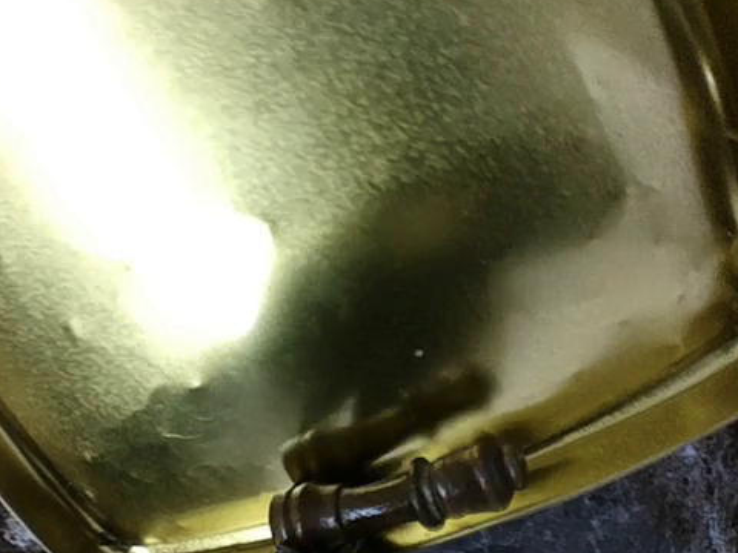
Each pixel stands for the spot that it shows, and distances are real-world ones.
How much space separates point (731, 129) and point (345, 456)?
95mm

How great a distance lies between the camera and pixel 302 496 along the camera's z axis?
9.2cm

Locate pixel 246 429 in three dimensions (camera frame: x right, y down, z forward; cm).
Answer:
(-2.4, 3.0, 9.9)

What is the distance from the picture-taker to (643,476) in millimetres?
103

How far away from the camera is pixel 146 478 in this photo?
0.10m

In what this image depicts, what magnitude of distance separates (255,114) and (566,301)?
0.06m

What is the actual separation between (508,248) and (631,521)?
3.08 inches

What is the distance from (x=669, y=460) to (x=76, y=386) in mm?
131

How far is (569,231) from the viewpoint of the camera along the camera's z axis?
0.08m

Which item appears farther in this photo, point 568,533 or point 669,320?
point 568,533

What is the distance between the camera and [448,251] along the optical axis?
0.09m

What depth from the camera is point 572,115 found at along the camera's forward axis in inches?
3.04

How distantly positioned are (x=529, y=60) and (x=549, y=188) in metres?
0.02

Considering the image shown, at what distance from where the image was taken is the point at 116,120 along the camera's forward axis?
7.9cm

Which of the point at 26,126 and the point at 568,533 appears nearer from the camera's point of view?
the point at 26,126

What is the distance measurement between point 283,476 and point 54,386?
0.05m

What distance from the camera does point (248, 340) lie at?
9.2 cm

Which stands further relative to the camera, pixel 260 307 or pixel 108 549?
pixel 108 549

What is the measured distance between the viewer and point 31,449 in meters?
0.10

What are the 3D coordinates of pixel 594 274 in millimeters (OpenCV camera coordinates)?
(39, -1, 86)

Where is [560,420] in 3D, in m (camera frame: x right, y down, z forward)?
(0.038, 0.028, 0.096)
